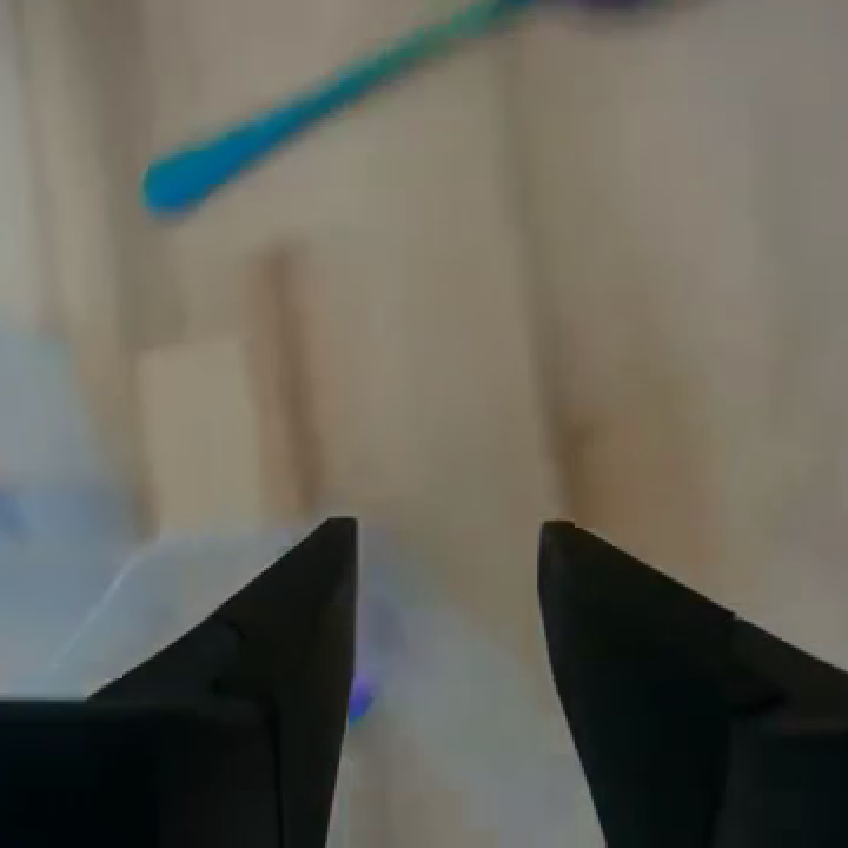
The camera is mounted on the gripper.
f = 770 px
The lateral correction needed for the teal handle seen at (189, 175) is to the left.
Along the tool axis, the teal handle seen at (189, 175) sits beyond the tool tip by 0.160 m.
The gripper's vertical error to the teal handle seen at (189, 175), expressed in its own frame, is 0.049 m up.
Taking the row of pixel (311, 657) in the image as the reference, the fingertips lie above it.
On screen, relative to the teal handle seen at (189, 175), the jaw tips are lower.
